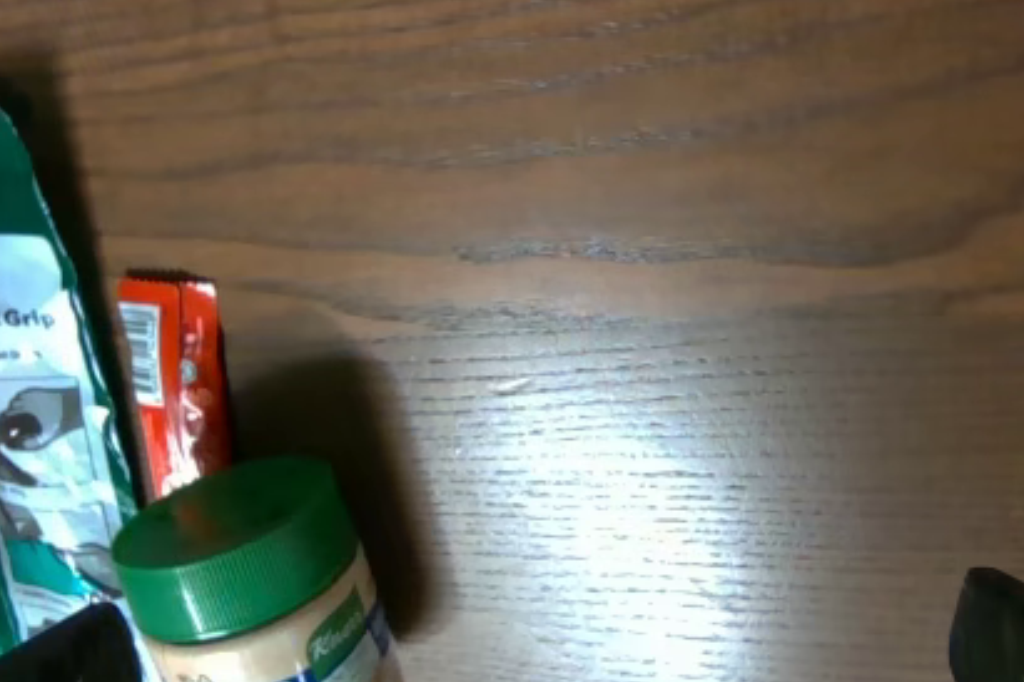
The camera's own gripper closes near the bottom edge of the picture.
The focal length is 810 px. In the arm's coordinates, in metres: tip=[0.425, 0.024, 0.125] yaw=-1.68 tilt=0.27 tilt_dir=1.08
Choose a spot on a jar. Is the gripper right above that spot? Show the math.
Jar: at (240, 556)
Where the gripper would land: (650, 335)
Error right in the picture ≈ -0.098 m
Error up in the picture ≈ -0.052 m
Picture right, in the arm's axes = (cos(yaw), sin(yaw)) = (cos(-1.68), sin(-1.68)) = (-0.109, -0.994)
Picture up, in the arm's axes = (-sin(yaw), cos(yaw)) = (0.994, -0.109)
Move = error right * picture right + error up * picture up = -0.098 * (-0.109, -0.994) + (-0.052) * (0.994, -0.109) = (-0.041, 0.103) m
Target = tip + move = (0.425, 0.024) + (-0.041, 0.103) = (0.384, 0.127) m
Distance to move = sqrt((-0.041)^2 + 0.103^2) = 0.111 m
Lined up (within 0.02 m)? 0.111 >= 0.02, so no
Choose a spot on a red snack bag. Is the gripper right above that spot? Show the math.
Red snack bag: at (168, 304)
Where the gripper would land: (650, 335)
Error right in the picture ≈ -0.149 m
Error up in the picture ≈ 0.000 m
Picture right, in the arm's axes = (cos(yaw), sin(yaw)) = (cos(-1.68), sin(-1.68)) = (-0.109, -0.994)
Picture up, in the arm's axes = (-sin(yaw), cos(yaw)) = (0.994, -0.109)
Move = error right * picture right + error up * picture up = -0.149 * (-0.109, -0.994) + 0.000 * (0.994, -0.109) = (0.016, 0.148) m
Target = tip + move = (0.425, 0.024) + (0.016, 0.148) = (0.441, 0.172) m
Distance to move = sqrt(0.016^2 + 0.148^2) = 0.149 m
Lined up (within 0.02 m)? 0.149 >= 0.02, so no
